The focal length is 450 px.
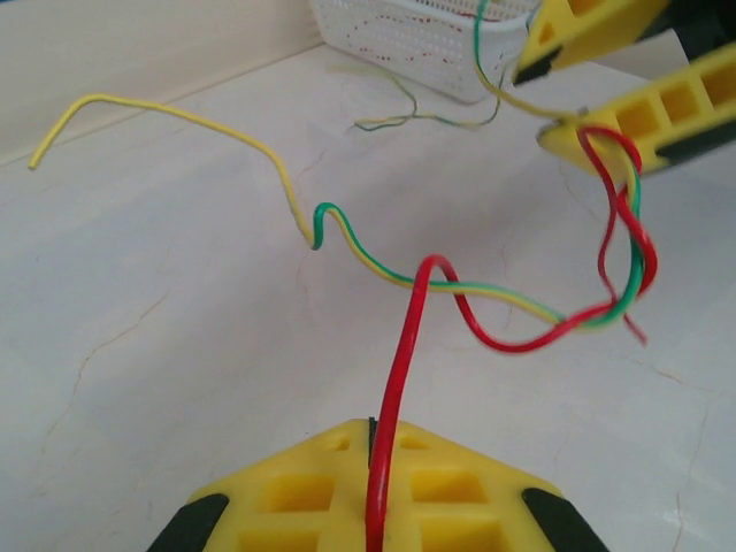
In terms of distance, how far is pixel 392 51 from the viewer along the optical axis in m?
0.56

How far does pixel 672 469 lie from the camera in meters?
0.26

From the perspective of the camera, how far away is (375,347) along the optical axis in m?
0.31

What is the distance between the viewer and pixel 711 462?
259 mm

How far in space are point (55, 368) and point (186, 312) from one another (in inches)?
3.57

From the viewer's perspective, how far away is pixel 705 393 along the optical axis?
11.34 inches

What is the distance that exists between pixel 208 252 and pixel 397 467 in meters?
0.34

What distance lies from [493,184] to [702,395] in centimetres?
24.2

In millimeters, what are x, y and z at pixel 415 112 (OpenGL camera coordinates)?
(56, 193, -533)

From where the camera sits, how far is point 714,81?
131mm

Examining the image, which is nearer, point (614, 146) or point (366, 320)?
point (614, 146)

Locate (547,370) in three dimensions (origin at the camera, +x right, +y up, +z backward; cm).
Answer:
(12.0, -6.4, -30.0)

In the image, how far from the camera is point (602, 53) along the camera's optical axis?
0.580 ft

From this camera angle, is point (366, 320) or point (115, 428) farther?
point (366, 320)

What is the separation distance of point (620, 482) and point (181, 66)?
24.73 inches

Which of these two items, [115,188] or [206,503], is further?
[115,188]

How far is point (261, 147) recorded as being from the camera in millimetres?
469
